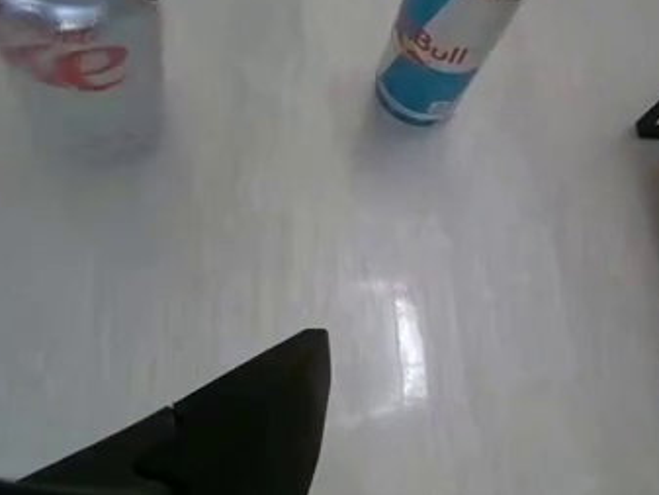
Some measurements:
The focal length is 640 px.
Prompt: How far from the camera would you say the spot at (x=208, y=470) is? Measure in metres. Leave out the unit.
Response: 0.068

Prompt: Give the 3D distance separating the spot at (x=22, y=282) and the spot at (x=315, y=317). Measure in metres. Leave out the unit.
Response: 0.139

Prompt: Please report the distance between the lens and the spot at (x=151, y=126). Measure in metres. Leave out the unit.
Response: 0.350

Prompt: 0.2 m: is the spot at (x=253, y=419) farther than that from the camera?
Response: no

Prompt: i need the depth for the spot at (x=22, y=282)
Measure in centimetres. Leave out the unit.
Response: 33.0

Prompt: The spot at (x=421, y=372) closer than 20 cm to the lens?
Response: no

